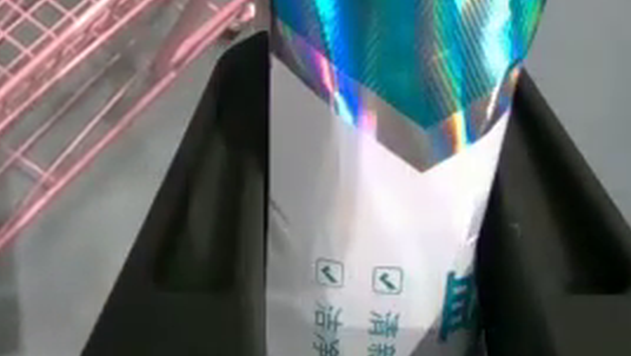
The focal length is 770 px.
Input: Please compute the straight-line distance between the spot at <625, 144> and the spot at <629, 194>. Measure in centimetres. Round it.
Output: Best guess: 10 cm.
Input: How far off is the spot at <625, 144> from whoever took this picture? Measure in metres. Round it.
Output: Looks like 1.51 m.
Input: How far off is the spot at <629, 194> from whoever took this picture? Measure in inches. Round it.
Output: Maybe 59 in.
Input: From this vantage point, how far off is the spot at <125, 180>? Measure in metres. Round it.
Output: 1.25 m or so.
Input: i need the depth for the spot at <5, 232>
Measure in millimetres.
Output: It's 1158 mm away.
